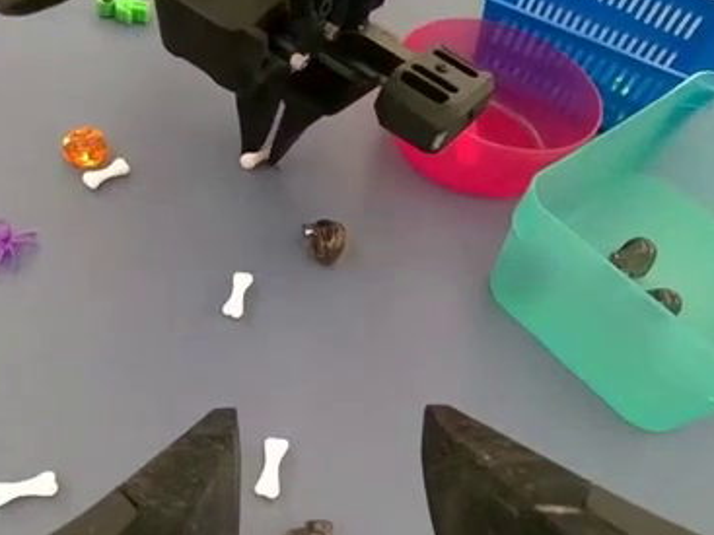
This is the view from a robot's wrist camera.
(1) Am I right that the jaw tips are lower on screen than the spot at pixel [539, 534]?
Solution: No.
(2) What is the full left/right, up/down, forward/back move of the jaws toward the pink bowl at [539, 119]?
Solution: Looks like 15.9cm right, 4.6cm up and 32.2cm forward.
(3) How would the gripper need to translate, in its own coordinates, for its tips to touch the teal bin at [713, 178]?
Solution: 25.1cm right, 1.5cm up and 28.3cm forward, gripper frame.
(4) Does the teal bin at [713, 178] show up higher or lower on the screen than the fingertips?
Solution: In the image, the teal bin at [713, 178] appears higher than the fingertips.
